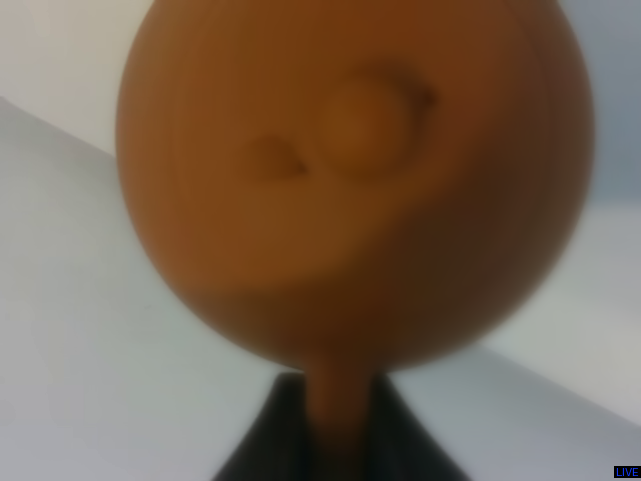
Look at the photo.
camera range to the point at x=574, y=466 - 35 cm
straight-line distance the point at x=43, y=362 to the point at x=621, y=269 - 41 cm
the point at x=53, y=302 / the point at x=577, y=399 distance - 42 cm
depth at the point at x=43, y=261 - 43 cm
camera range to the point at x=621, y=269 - 26 cm
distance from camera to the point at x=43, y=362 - 40 cm
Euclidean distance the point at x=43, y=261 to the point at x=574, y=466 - 44 cm
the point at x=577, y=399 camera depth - 37 cm
